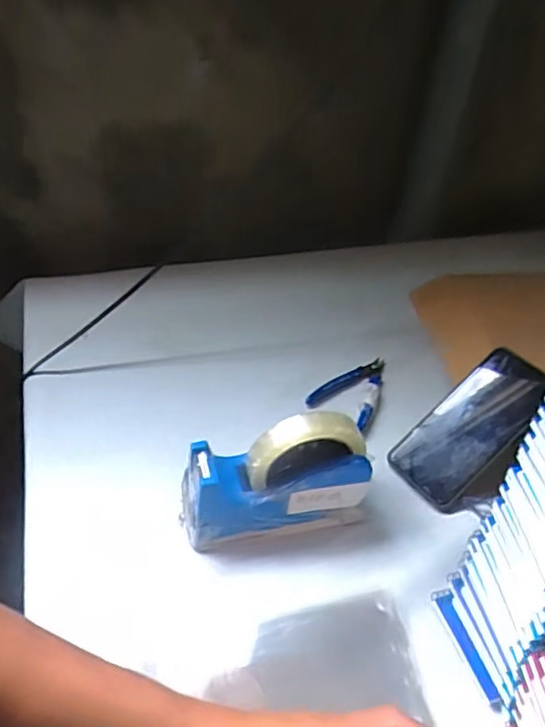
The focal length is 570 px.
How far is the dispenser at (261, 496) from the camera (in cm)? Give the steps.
Endpoints: (181, 501), (370, 462)
True size ≈ 16.5 cm
Apparent size = sqrt((370 - 181)^2 + (501 - 462)^2) = 193 px
Distance from the camera = focal length * true size / apparent size = 570 * 16.5 / 193 = 48.7 cm
